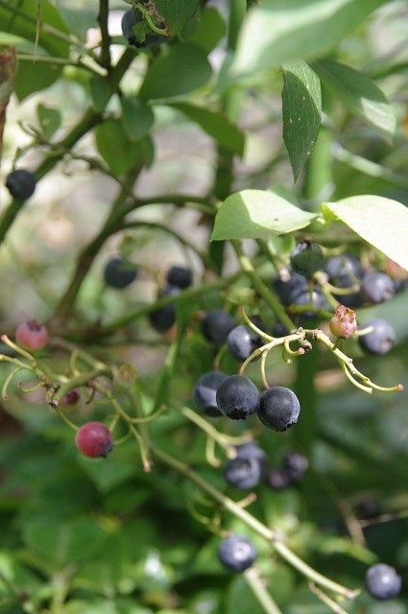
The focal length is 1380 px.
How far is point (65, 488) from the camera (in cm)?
55.3
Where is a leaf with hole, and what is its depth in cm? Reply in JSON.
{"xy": [300, 111], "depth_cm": 35.4}
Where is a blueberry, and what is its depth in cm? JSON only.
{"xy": [208, 392], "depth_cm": 41.9}
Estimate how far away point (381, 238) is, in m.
0.342
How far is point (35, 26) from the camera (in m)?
0.424
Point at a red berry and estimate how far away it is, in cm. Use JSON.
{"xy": [94, 439], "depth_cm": 39.7}
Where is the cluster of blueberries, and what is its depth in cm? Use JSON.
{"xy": [342, 280], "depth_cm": 45.3}
